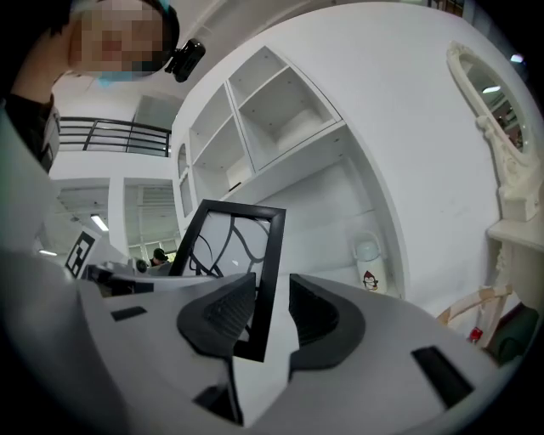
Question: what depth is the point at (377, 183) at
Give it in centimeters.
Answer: Approximately 22.9 centimeters

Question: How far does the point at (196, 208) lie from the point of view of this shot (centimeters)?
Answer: Approximately 60.9 centimeters

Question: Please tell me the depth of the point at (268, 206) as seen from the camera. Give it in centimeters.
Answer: Approximately 68.2 centimeters

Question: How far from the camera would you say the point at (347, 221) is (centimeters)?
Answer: Approximately 47.8 centimeters

